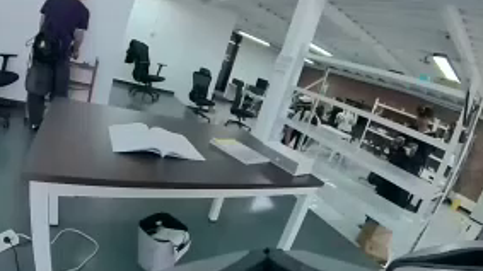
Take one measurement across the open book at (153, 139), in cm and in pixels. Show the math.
Real span ≈ 35.9 cm
Edge pixels: (109, 135), (191, 144)
Span in pixels = √((191 − 109)² + (144 − 135)²) = 82 px
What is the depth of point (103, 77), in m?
2.924
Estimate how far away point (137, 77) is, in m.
5.069
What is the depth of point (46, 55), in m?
1.972
